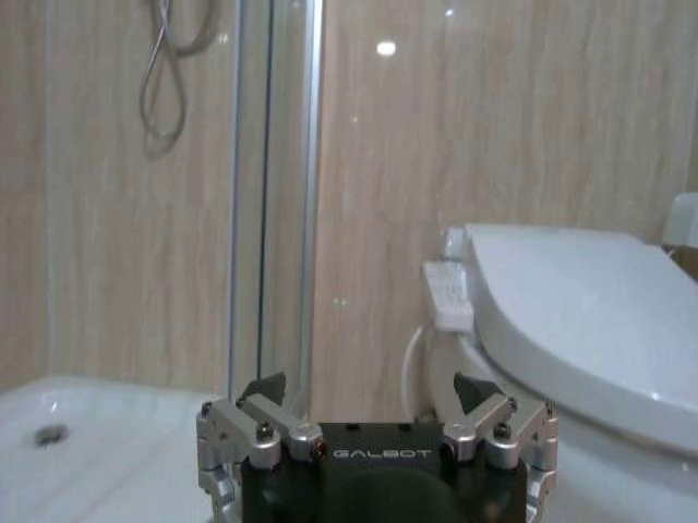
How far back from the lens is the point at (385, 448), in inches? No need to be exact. About 6 in
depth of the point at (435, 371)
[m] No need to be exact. About 0.85 m
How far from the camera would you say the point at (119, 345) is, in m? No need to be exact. About 1.13 m
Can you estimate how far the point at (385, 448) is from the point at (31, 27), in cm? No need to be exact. About 149 cm
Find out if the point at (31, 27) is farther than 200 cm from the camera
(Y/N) N
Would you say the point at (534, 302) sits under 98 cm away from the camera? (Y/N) Y
